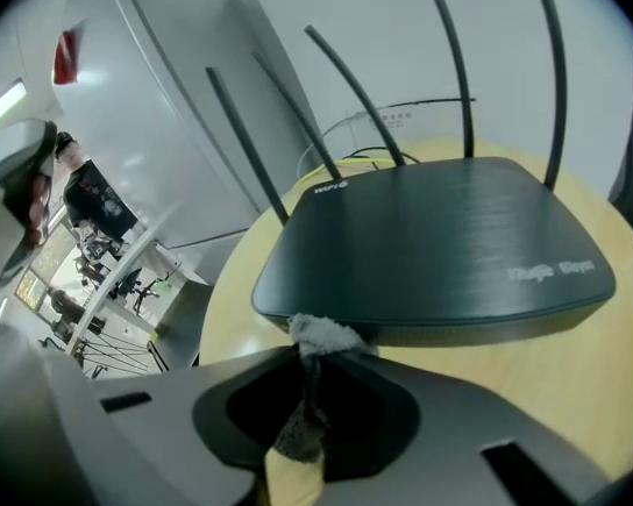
Q: If I'm looking through this camera, how far away is the router at (442, 246)? In m, please. Reply in plain English.
A: It's roughly 0.095 meters from the lens.
